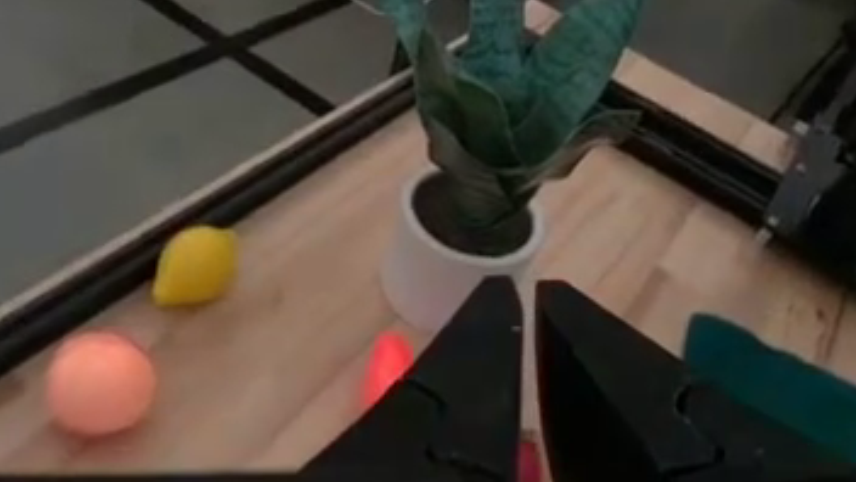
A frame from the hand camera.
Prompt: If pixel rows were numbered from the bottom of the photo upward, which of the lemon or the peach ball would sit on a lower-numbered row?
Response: the peach ball

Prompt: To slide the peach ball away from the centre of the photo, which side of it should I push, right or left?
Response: right

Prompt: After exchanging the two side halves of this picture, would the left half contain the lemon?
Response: no

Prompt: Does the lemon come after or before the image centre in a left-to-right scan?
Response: before

